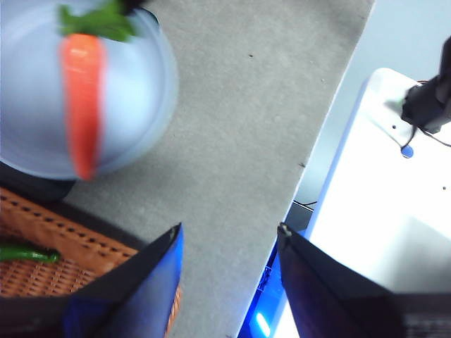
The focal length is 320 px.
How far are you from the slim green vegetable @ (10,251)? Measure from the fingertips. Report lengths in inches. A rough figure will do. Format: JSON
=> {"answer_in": 11}
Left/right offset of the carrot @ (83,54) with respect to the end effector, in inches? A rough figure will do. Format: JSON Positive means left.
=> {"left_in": 5}
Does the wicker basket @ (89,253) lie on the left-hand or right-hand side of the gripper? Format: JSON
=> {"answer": "left"}
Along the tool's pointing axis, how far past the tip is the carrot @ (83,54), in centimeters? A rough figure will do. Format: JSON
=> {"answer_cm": 18}
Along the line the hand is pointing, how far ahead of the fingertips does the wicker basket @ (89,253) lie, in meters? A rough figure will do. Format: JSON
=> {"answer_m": 0.14}
